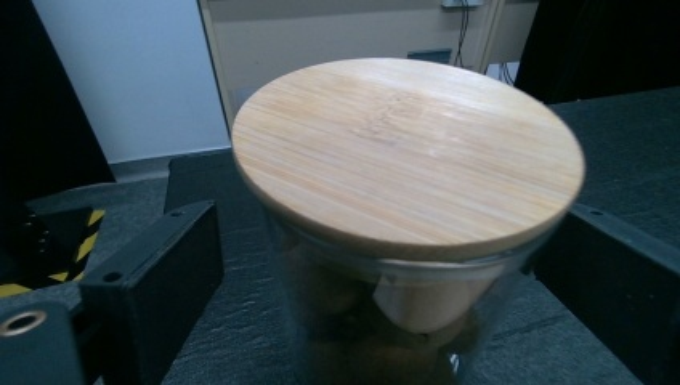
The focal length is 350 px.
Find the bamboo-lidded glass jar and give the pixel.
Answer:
(404, 225)

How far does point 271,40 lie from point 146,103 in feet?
1.85

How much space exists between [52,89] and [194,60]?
0.48 m

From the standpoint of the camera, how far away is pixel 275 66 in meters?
1.45

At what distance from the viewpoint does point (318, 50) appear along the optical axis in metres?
1.45

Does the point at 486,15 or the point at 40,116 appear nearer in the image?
the point at 40,116

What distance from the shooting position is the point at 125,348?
6.1cm

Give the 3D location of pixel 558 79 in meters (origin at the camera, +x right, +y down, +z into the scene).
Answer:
(0.880, -0.457, 1.391)

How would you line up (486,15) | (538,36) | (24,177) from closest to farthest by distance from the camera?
(24,177) → (538,36) → (486,15)

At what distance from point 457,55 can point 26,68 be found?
5.270 feet

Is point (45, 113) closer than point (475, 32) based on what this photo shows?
Yes

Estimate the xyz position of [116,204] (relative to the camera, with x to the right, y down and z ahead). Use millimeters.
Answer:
(-914, 48, 1411)

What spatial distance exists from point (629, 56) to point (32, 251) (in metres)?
2.26

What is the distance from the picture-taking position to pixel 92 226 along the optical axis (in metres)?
1.31

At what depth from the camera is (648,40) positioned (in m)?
1.24

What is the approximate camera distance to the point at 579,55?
129.4 cm

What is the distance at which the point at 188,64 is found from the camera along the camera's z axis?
53.32 inches

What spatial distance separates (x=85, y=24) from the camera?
1182mm
